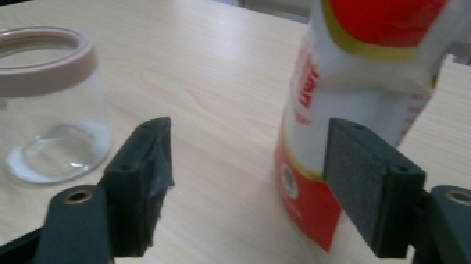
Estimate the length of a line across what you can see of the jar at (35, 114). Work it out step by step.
True size: about 11.3 cm
Edges: (20, 29), (48, 182)
Size in the image = sqrt((48 - 20)^2 + (182 - 29)^2) = 156 px
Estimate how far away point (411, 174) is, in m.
0.067
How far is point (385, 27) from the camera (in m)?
0.107
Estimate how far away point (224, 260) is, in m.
0.182
